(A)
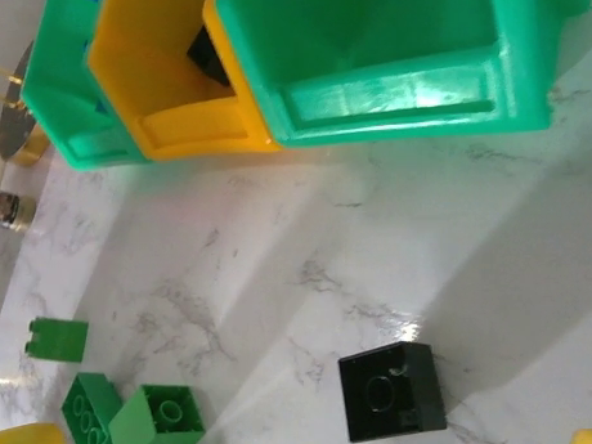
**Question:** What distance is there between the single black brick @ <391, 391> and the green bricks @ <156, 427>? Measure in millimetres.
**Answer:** roughly 145 mm

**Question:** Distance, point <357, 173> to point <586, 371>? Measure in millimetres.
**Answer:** roughly 130 mm

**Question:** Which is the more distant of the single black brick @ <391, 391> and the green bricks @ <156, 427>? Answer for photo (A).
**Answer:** the green bricks

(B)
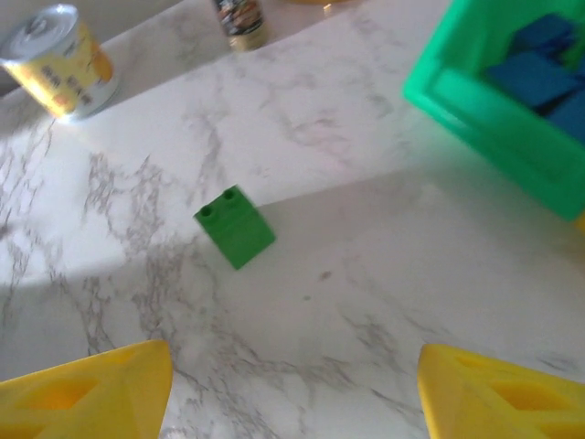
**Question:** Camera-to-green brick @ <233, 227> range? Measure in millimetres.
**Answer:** roughly 206 mm

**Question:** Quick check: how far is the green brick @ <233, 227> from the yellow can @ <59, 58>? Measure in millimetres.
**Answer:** roughly 219 mm

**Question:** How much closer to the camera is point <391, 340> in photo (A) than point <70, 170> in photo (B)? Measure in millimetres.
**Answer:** 88 mm

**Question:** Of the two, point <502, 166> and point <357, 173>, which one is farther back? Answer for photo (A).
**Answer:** point <357, 173>

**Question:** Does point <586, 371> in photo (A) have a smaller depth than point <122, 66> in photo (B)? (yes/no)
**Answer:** yes

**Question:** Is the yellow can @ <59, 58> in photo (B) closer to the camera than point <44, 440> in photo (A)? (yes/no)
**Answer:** no

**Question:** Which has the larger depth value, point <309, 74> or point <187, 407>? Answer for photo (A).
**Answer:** point <187, 407>

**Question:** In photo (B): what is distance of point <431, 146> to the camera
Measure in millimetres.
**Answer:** roughly 235 mm

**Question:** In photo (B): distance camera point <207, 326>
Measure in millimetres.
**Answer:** roughly 205 mm

